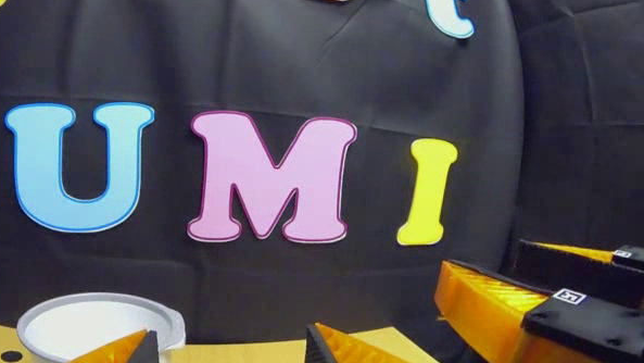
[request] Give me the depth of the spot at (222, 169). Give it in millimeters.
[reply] 467
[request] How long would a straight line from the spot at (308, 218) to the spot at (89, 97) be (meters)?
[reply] 0.381
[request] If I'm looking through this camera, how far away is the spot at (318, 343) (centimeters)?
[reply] 12.9
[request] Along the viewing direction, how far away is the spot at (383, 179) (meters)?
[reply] 0.569
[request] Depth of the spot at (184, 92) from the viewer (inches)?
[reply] 17.3
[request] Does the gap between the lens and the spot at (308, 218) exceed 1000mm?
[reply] No
